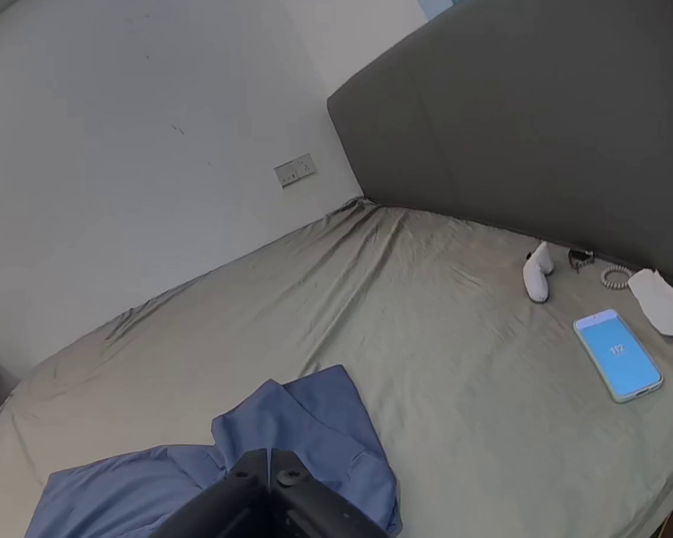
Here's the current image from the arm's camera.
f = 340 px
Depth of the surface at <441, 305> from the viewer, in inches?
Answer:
22.3
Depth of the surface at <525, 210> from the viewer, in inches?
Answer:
25.0
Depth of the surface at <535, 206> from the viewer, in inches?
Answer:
23.7
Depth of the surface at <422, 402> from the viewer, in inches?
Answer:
15.3
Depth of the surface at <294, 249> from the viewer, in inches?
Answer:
48.7
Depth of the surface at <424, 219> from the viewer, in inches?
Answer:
39.8
